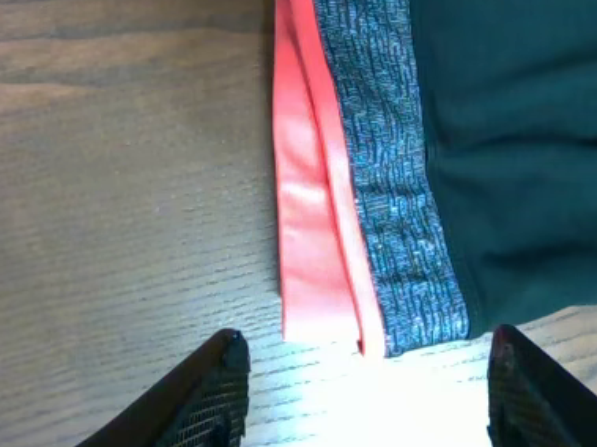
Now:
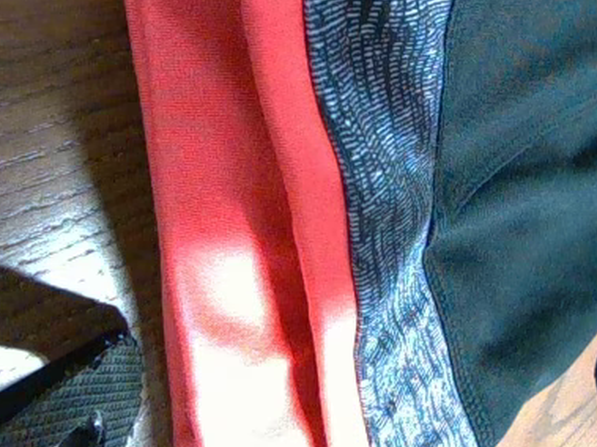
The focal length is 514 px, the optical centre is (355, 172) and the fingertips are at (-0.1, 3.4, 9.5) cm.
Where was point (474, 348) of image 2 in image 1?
[477, 247]
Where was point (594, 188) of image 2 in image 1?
out of view
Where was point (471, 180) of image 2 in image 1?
[469, 134]
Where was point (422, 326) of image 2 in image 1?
[418, 205]
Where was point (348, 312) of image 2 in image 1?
[344, 155]
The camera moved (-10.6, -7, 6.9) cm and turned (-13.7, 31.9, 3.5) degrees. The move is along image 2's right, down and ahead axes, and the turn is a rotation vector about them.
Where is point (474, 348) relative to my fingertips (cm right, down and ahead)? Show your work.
In image 1: (477, 247)
Lens distortion: small
Without the rotation = (477, 247) rotated by (13.7, -31.9, -3.5) degrees = (182, 122)
Disparity in x = 182 − 474 = -292 px
Pixels from centre = 182 − 355 = -173 px
Depth = (focal length × move right − pixels from centre × move ahead) / disparity = (514 × (-10.6) − (-173) × 6.9) / (-292) = (-5448.4 − (-1193.7)) / (-292) = -4254.7 / (-292) = 14.6 cm
Right of the camera = (x − centre x) × depth / focal length = (474 − 355) × 14.6 / 514 = 3.4 cm
Down from the camera = (y − centre y) × depth / focal length = (348 − 172) × 14.6 / 514 = 5.0 cm
From the fingertips = (right, down, depth) − fingertips = (3.4, 5.0, 14.6) − (-0.1, 3.4, 9.5) = (3.5, 1.6, 5.1) cm
Between the fingers? no
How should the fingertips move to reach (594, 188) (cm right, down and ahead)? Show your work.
In image 1: out of view, so can't triangulate
Depth by eye ≈ 18.2 cm
Right of the camera = (x − centre x) × depth / focal length = (594 − 355) × 18.2 / 514 = 8.5 cm
Down from the camera = (y − centre y) × depth / focal length = (188 − 172) × 18.2 / 514 = 0.6 cm
From the fingertips = (right, down, depth) − fingertips = (8.5, 0.6, 18.2) − (-0.1, 3.4, 9.5) = (8.6, -2.8, 8.7) cm
Between the fingers? no
